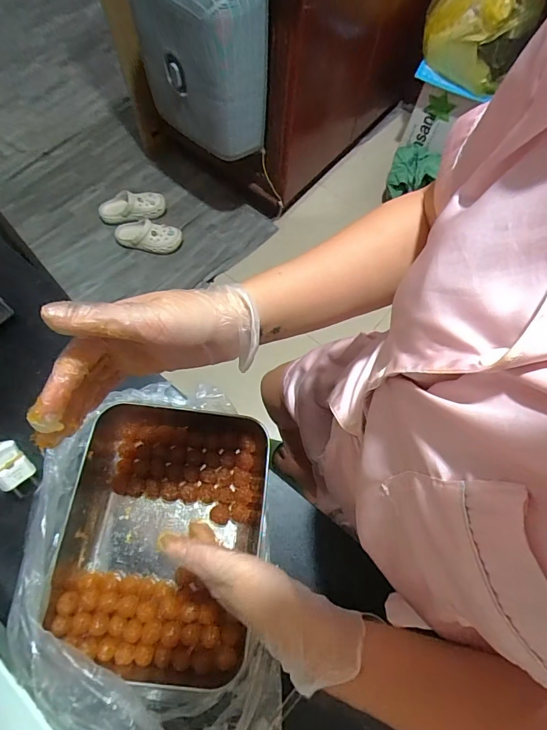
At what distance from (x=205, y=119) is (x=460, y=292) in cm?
134.5

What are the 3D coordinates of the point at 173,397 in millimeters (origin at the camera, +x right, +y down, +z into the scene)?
(-121, 40, 481)

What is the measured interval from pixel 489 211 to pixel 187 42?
4.031 feet

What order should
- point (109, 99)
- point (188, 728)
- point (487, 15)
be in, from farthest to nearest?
point (109, 99) → point (487, 15) → point (188, 728)

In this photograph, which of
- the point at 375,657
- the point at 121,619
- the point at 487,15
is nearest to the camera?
the point at 375,657

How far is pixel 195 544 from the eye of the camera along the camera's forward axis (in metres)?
0.314

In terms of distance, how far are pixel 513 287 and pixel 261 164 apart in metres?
1.443

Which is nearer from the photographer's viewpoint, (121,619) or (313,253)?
(313,253)

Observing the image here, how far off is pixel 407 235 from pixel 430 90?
146.6cm

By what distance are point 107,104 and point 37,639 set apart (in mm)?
2113

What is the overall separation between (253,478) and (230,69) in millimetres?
1161

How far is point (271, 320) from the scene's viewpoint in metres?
0.307

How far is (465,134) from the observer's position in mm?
278

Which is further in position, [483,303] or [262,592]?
[262,592]

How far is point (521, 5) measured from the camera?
1.103 m

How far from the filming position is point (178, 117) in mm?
1300

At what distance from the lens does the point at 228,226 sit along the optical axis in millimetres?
1617

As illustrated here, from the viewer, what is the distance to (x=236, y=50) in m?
1.057

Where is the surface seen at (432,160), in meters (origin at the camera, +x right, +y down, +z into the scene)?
(0.598, -0.772, 1.500)

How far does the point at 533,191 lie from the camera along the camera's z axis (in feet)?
0.582

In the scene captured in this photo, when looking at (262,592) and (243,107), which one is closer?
(262,592)

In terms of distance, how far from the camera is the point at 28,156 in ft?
5.894

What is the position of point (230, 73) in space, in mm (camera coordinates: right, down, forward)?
(-120, -822, 1121)
